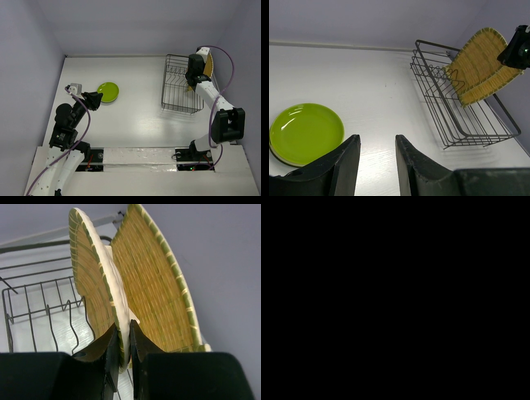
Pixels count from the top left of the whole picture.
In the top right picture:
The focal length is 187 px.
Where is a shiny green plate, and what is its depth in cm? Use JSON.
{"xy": [307, 131], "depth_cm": 41.9}
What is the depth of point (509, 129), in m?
0.758
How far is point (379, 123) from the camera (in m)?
0.523
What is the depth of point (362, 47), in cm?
72.9
